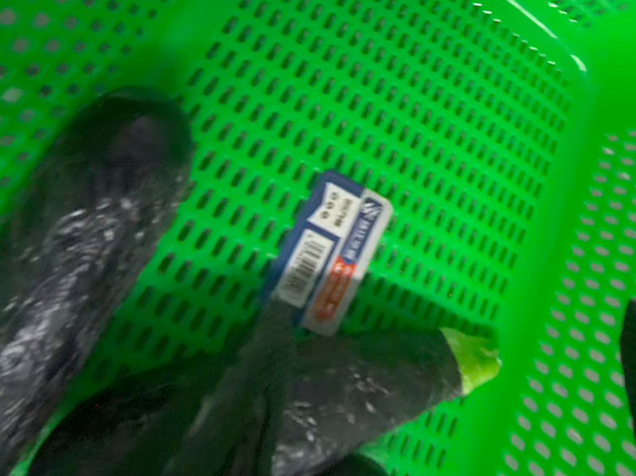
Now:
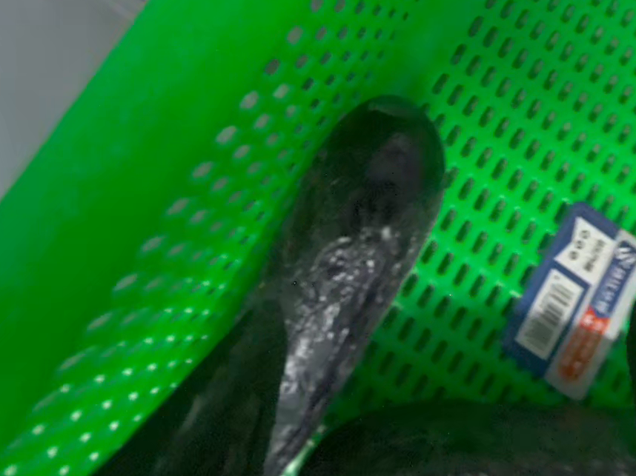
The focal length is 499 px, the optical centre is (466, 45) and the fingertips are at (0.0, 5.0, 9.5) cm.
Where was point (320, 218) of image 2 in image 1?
[53, 196]
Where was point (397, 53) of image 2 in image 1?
[146, 48]
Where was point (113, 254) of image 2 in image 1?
out of view
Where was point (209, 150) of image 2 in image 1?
out of view
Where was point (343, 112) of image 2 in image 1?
[84, 103]
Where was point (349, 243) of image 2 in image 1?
[84, 214]
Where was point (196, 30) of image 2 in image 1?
out of view
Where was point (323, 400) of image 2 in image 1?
[62, 370]
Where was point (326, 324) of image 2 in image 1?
[61, 294]
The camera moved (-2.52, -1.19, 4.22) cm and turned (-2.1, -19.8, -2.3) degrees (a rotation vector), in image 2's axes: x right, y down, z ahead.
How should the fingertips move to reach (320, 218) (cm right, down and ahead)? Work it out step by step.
In image 1: (53, 196)
Lens distortion: small
Without the rotation = (53, 196) rotated by (2.1, 19.8, 2.3) degrees = (284, 140)
Shift in y = 140 - 218 = -78 px
Pixels from centre = 140 - 45 = 95 px
Depth = (focal length * move down - pixels from centre * move ahead) / shift = (499 * (-1.19) - 95 * 4.22) / (-78) = (-593.81 - 400.9) / (-78) = -994.71 / (-78) = 12.8 cm
Right of the camera ≈ -3.7 cm
Down from the camera ≈ 4.2 cm
From the fingertips = (right, down, depth) - fingertips = (-3.7, 4.2, 12.8) - (0.0, 5.0, 9.5) = (-3.7, -0.8, 3.3) cm
Is that point where the fingertips would close? no
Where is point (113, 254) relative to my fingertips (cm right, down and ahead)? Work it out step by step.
In image 1: out of view, so can't triangulate
Estimated depth ≈ 8.7 cm
Right of the camera ≈ -6.2 cm
Down from the camera ≈ 3.4 cm
From the fingertips = (right, down, depth) - fingertips = (-6.2, 3.4, 8.7) - (0.0, 5.0, 9.5) = (-6.2, -1.6, -0.8) cm
Is that point where the fingertips would close? no
